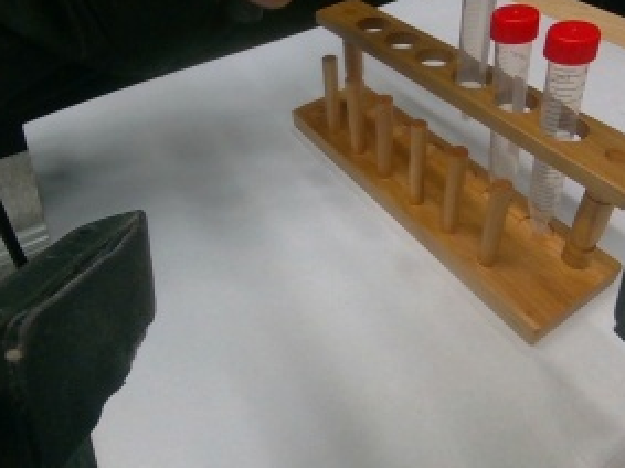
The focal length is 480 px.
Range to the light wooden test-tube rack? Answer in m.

Maybe 0.252 m.

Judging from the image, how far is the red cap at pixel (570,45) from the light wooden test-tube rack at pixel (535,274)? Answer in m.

I'd say 0.118 m.

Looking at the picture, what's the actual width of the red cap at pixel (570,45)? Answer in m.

Looks like 0.020 m.

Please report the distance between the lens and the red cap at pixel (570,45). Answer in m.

The camera is 0.194 m from the red cap at pixel (570,45).

